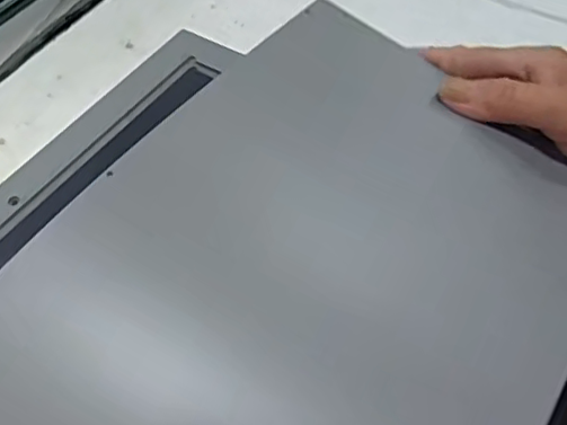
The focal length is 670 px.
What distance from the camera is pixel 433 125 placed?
364 millimetres

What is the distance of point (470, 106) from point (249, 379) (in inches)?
8.06

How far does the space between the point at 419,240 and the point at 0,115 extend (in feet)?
1.147

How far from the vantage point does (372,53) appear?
14.71 inches

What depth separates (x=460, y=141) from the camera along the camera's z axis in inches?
14.22

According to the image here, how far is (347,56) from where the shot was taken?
1.223 feet

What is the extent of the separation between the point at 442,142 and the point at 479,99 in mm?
29

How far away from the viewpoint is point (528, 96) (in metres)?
0.344

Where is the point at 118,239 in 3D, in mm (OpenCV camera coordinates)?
(-103, 16, 409)

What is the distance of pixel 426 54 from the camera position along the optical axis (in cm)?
38.4

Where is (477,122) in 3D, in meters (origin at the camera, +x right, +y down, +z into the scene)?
(0.100, -0.048, 0.357)

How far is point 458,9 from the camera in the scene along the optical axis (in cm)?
61.6

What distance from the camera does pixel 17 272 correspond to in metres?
0.402

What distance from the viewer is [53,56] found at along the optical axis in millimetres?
569

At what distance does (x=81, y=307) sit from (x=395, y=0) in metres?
0.404

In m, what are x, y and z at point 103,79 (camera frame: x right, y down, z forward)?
(-0.152, -0.112, 0.550)
